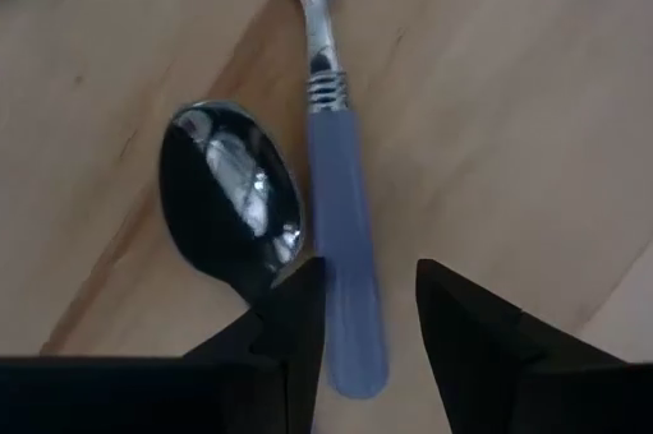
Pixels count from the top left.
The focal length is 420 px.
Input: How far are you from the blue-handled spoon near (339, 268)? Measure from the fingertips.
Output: 11 millimeters
